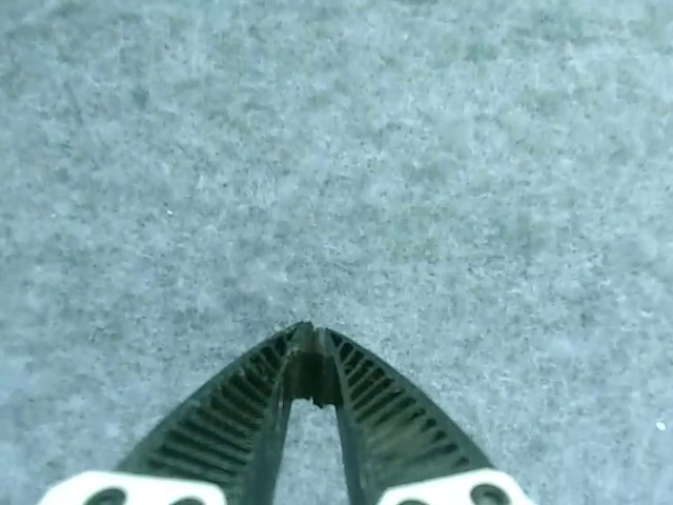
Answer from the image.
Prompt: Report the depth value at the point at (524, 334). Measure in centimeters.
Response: about 15.6 centimeters

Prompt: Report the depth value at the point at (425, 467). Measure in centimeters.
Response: about 8.5 centimeters

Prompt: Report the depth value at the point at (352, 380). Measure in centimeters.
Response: about 10.7 centimeters

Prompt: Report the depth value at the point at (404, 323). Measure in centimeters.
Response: about 15.4 centimeters

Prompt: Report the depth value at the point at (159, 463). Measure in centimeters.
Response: about 8.5 centimeters

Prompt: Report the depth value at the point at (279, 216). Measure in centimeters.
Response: about 15.8 centimeters

